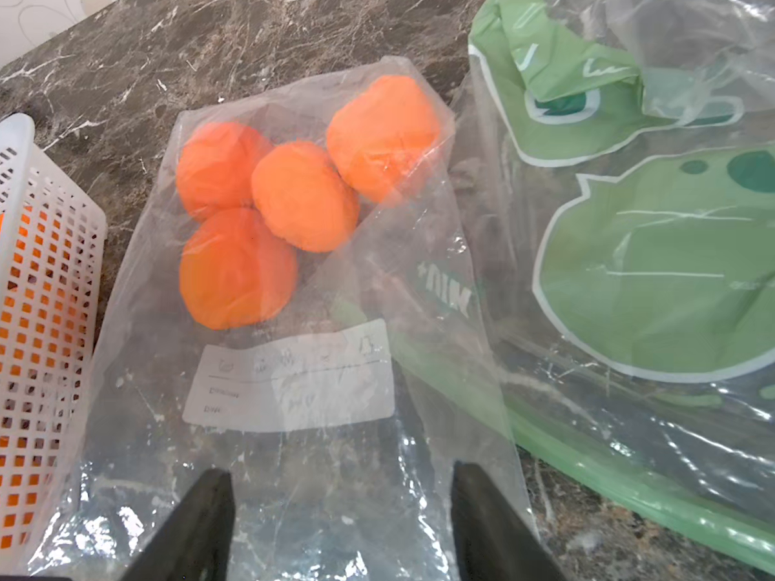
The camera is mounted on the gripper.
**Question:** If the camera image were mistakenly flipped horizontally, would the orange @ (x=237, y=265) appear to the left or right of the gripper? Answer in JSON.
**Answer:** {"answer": "right"}

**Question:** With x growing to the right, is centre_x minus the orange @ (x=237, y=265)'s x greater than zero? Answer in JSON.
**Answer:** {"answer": "yes"}

